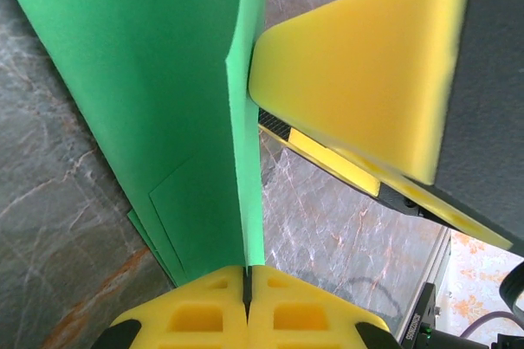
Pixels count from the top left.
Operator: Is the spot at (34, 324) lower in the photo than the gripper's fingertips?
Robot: Yes.
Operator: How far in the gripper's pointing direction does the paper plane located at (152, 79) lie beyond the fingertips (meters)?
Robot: Roughly 0.011 meters ahead of the tips.
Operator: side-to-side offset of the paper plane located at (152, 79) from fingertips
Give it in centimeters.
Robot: About 2.3 centimeters to the left, I think.
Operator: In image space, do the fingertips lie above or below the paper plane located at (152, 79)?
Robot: The fingertips appear below the paper plane located at (152, 79) in the image.
